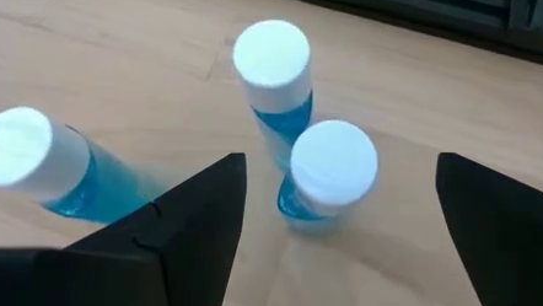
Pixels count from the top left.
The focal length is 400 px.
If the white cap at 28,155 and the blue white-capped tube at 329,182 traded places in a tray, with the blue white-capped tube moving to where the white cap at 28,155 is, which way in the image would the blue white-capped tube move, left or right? left
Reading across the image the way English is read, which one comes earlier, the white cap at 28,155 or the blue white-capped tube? the white cap
